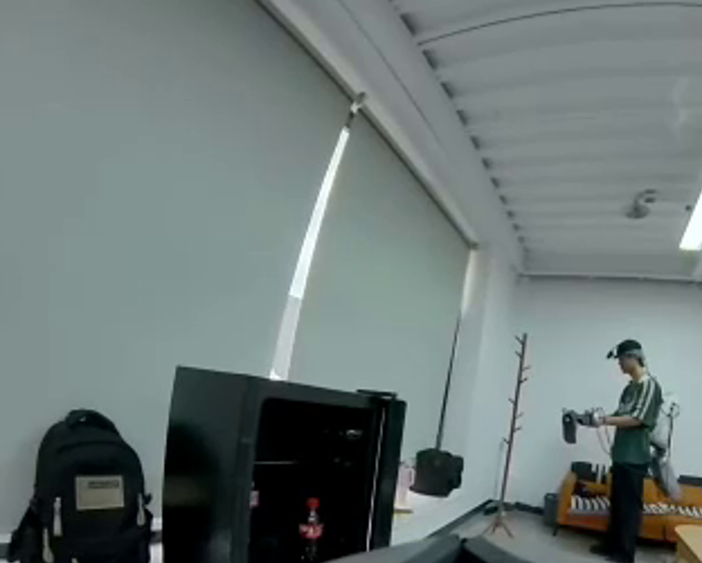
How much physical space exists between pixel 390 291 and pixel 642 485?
2.334 m

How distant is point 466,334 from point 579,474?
1888 mm

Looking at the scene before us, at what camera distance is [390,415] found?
774 millimetres

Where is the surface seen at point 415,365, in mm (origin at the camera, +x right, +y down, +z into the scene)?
(434, 585, 2313)

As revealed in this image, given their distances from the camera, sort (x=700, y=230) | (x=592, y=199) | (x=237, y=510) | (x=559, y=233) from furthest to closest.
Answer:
(x=559, y=233) → (x=592, y=199) → (x=700, y=230) → (x=237, y=510)

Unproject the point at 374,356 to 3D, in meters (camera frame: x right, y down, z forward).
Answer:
(0.127, 0.434, 1.967)

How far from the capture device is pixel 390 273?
2.129m

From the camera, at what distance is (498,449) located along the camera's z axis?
3073 millimetres

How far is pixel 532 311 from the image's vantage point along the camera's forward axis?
11.488ft

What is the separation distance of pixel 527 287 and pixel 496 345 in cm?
109.5

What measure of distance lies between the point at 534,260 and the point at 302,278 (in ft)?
10.003

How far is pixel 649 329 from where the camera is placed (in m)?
2.593

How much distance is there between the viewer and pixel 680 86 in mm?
1265

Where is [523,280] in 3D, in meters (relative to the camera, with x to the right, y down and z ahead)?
(2.009, -0.087, 3.728)

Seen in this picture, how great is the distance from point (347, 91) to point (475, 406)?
8.092 feet

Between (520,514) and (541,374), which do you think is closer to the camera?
(520,514)

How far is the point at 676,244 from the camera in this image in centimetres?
239.8

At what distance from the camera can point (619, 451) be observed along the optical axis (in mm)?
1716

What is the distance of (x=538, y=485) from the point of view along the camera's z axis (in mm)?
2677

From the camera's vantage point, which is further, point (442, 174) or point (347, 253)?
point (442, 174)

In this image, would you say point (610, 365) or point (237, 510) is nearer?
point (237, 510)

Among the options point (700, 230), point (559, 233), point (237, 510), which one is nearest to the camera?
point (237, 510)

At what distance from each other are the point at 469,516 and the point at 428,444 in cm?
92.1
